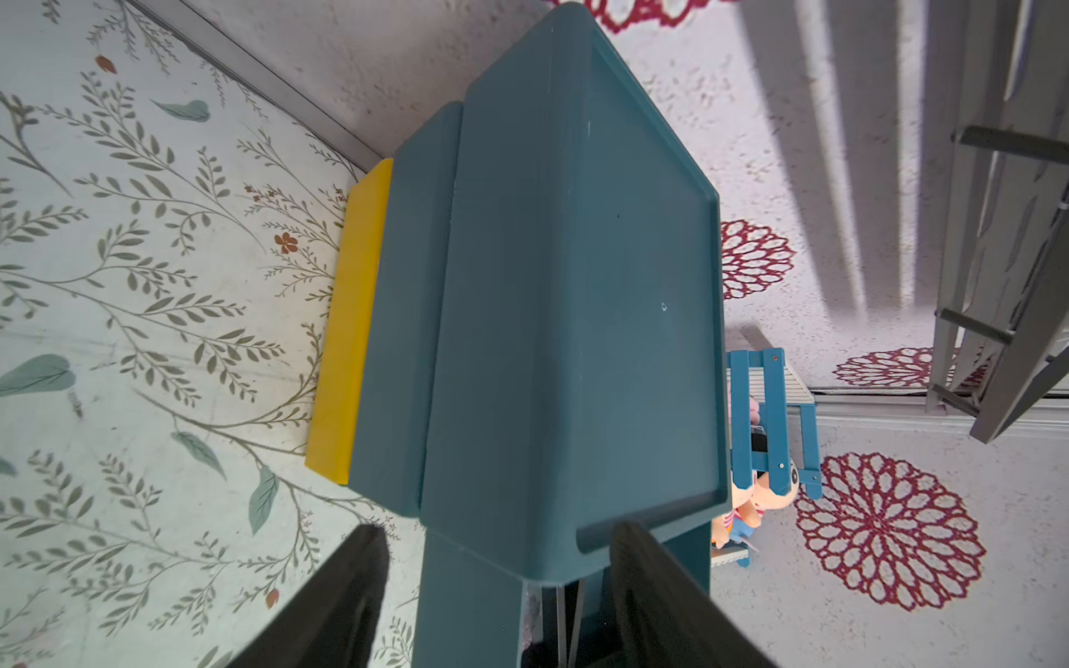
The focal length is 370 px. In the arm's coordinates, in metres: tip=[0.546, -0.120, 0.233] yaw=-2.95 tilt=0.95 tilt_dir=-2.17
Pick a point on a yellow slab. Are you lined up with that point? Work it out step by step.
Yellow slab: pixel (328, 455)
Going straight down, the gripper lands at: (276, 448)
Gap right in the picture ~ 0.015 m
Gap up in the picture ~ 0.000 m
Picture right, in the arm's axes = (cos(yaw), sin(yaw)) = (cos(-2.95), sin(-2.95)) = (-0.982, -0.190)
Picture up, in the arm's axes = (-sin(yaw), cos(yaw)) = (0.190, -0.982)
Move = gap right * picture right + gap up * picture up = 0.015 * (-0.982, -0.190) + 0.000 * (0.190, -0.982) = (-0.015, -0.003) m
Goal = tip + move = (0.546, -0.120) + (-0.015, -0.003) = (0.531, -0.123) m
Distance to move = sqrt((-0.015)**2 + (-0.003)**2) = 0.015 m
Lined up (within 0.02 m)? 0.015 < 0.02, so yes
